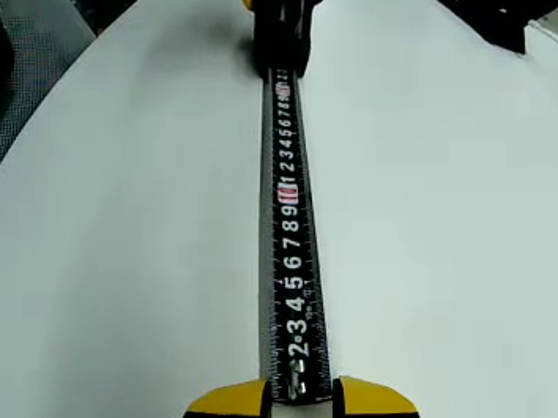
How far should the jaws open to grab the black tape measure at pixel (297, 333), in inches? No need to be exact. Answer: 1 inch
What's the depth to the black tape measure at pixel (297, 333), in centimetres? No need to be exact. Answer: 13 centimetres
